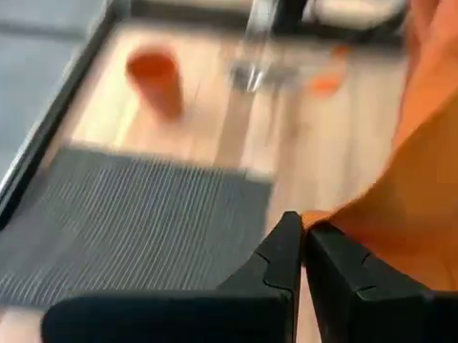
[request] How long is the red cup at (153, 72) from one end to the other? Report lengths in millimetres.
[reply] 97 millimetres
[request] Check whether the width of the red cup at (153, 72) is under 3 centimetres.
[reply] No
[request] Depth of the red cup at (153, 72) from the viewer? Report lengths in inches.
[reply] 19.2 inches
